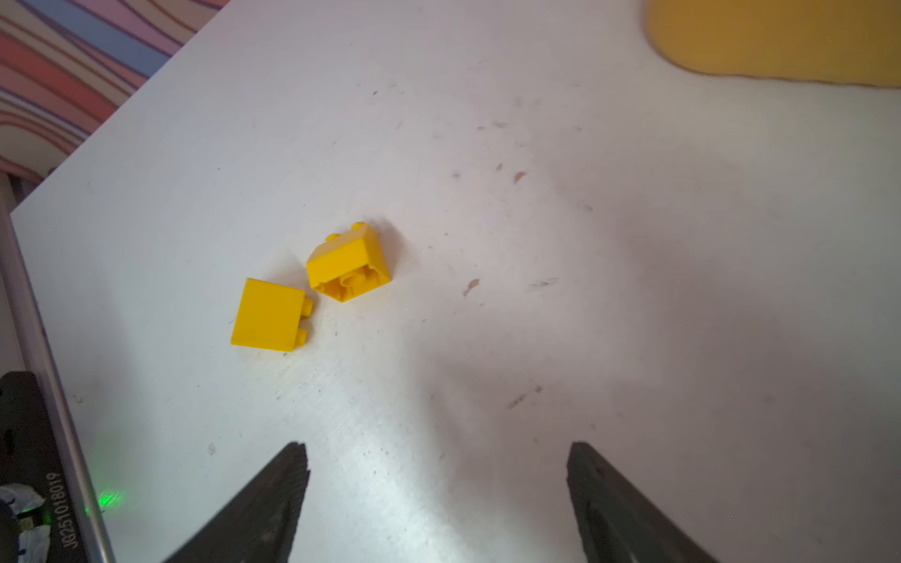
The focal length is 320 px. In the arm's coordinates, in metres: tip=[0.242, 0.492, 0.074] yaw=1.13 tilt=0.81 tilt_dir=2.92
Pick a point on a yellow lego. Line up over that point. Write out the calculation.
Yellow lego: pixel (273, 309)
Spot straight below the gripper: (456, 435)
Gap right in the image ≈ -0.090 m
Gap up in the image ≈ 0.057 m
Image right, in the arm's axes = (cos(yaw), sin(yaw)) = (cos(1.13), sin(1.13)) = (0.427, 0.904)
Image up, in the arm's axes = (-sin(yaw), cos(yaw)) = (-0.904, 0.427)
Move = gap right × image right + gap up × image up = -0.090 × (0.427, 0.904) + 0.057 × (-0.904, 0.427) = (-0.090, -0.057) m
Goal = tip + move = (0.242, 0.492) + (-0.090, -0.057) = (0.152, 0.435) m
Distance to move = √((-0.090)² + (-0.057)²) = 0.107 m
Lined up before the move (within 0.02 m)? 0.107 ≥ 0.02, so no
